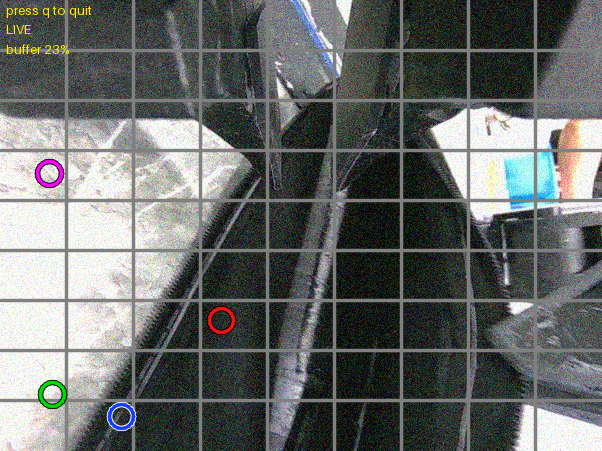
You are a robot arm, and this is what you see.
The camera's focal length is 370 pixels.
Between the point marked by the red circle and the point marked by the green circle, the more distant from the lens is the point marked by the red circle.
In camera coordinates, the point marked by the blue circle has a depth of 130 mm.
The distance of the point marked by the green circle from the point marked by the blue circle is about 25 mm.
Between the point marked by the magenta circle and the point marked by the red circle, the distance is 86 mm.
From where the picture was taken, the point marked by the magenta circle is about 122 mm away.
